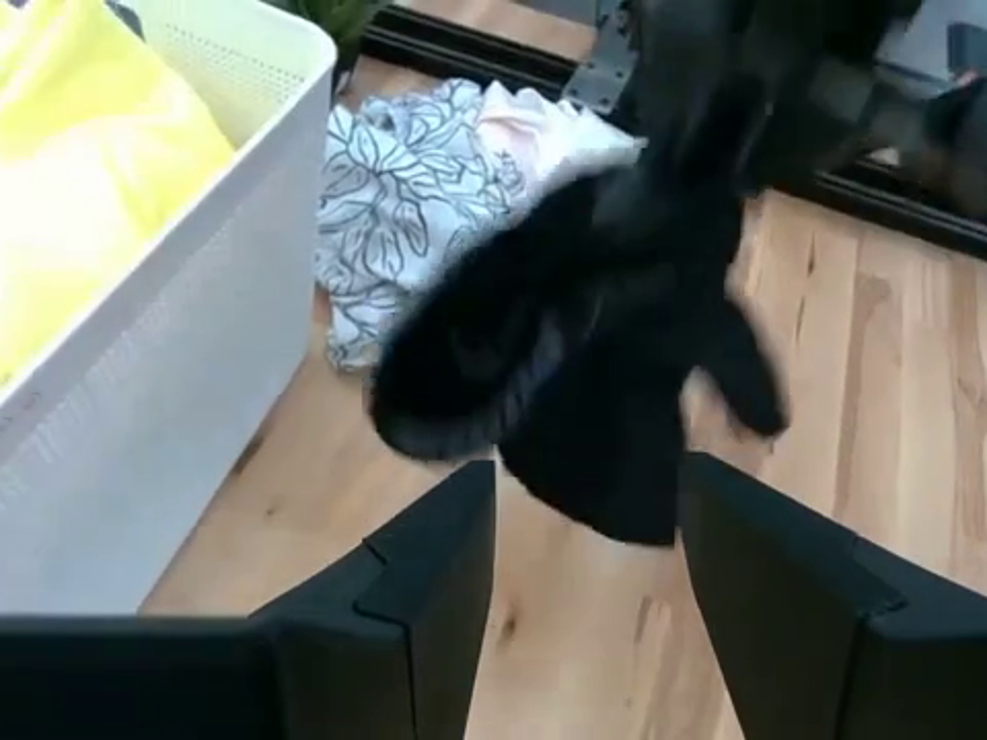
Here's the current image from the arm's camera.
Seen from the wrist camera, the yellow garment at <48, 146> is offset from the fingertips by 0.212 m left.
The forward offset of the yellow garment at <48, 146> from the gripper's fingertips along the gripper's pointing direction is 0.193 m.
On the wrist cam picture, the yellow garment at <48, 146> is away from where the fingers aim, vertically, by 0.052 m up.
